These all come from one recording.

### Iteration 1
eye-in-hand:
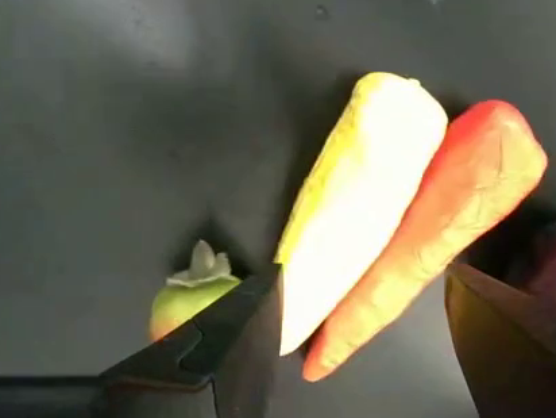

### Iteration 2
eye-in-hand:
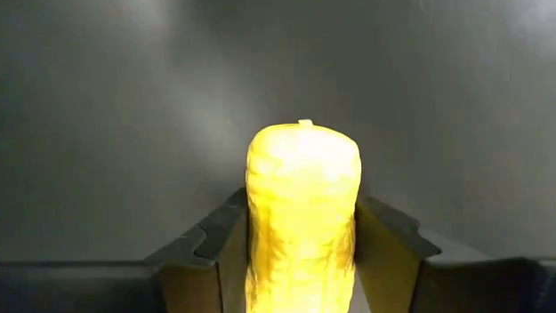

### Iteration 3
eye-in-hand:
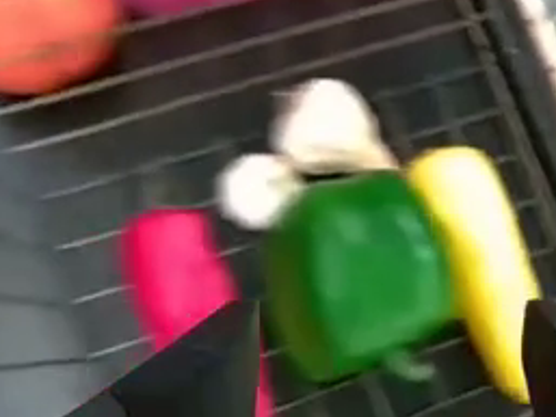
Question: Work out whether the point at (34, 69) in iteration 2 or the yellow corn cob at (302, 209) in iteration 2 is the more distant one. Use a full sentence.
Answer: Of the point at (34, 69) in iteration 2 and the yellow corn cob at (302, 209) in iteration 2, the more distant from the viewpoint is the point at (34, 69) in iteration 2.

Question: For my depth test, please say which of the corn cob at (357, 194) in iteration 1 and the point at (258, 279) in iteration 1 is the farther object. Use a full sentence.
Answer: Of the corn cob at (357, 194) in iteration 1 and the point at (258, 279) in iteration 1, the camera is farther from the corn cob at (357, 194) in iteration 1.

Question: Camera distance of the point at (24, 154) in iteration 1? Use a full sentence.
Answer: Along the camera's viewing axis, the point at (24, 154) in iteration 1 is 179 mm out.

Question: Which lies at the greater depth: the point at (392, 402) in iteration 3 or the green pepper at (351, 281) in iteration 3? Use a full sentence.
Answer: Of the point at (392, 402) in iteration 3 and the green pepper at (351, 281) in iteration 3, the more distant from the viewpoint is the point at (392, 402) in iteration 3.

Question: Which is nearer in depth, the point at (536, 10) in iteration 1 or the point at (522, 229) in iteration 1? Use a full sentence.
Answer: For the point at (536, 10) in iteration 1 versus the point at (522, 229) in iteration 1, closer to the camera is the point at (536, 10) in iteration 1.

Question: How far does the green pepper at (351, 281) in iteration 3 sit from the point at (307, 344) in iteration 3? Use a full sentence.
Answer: Going straight from the point at (307, 344) in iteration 3 to the green pepper at (351, 281) in iteration 3 covers 33 mm.

